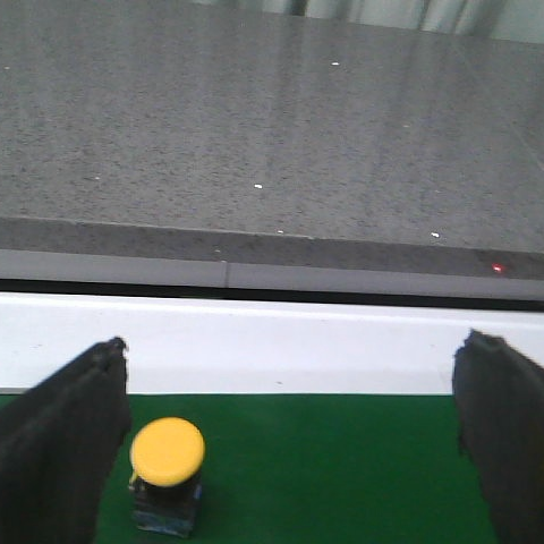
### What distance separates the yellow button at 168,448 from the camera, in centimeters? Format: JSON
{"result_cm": 28.3}

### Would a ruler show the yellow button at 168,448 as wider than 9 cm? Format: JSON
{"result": false}

